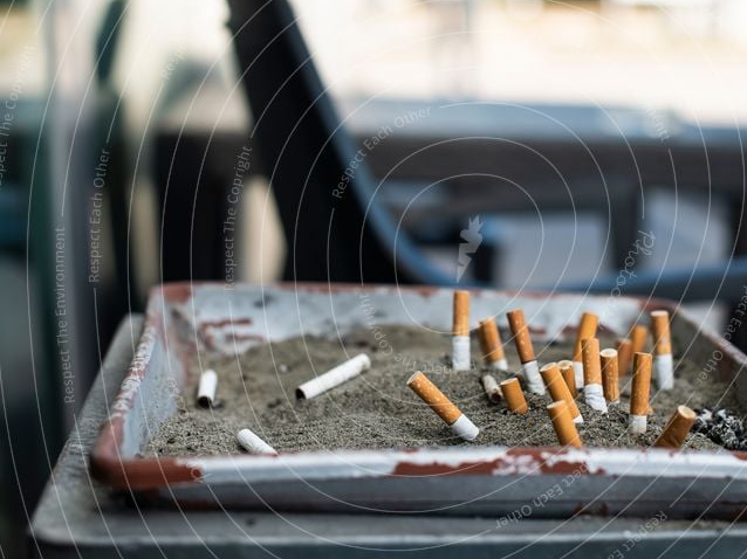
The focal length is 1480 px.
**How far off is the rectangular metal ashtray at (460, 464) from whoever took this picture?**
52.6 cm.

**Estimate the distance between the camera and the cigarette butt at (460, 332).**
67.4 cm.

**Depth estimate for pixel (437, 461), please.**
52.5 cm.

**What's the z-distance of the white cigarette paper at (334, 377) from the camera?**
65.8 cm.

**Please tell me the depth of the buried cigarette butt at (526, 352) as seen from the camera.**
65.6 cm.

